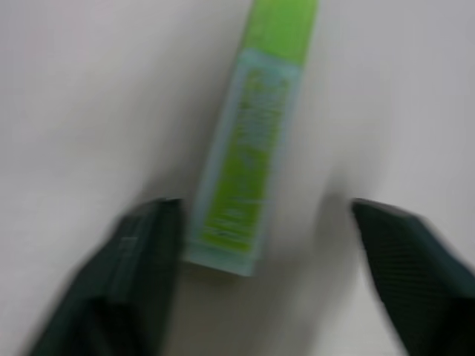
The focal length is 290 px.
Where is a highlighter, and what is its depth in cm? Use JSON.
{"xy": [252, 141], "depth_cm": 9.3}
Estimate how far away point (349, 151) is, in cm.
11.4
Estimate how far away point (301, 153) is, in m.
0.11
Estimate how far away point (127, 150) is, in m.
0.10
